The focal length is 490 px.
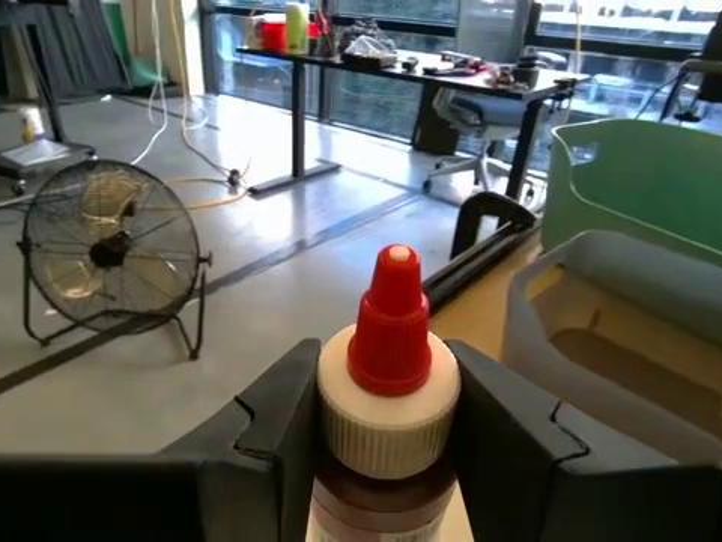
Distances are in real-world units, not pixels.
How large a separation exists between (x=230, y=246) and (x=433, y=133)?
79.35 inches

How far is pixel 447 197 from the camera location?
3.04 meters

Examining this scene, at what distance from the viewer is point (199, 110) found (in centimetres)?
444.0

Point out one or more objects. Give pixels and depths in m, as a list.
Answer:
- red-capped bottle (391, 395): 0.087 m

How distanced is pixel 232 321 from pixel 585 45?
8.525 ft

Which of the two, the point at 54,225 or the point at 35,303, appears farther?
the point at 35,303

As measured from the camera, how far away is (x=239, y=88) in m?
4.66

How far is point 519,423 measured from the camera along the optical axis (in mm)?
68

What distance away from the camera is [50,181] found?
1.47 m

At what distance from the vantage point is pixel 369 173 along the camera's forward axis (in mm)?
3327

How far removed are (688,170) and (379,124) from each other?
3.63 metres

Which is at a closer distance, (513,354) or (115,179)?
(513,354)

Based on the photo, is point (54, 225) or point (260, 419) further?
point (54, 225)

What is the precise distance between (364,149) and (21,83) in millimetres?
2548

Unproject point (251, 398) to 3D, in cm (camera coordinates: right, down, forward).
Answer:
(-1.7, 2.0, 7.5)

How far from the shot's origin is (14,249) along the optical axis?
2.06 meters

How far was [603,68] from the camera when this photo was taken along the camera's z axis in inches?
114.40

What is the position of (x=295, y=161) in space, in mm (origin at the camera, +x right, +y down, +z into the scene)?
(-418, -690, 3073)
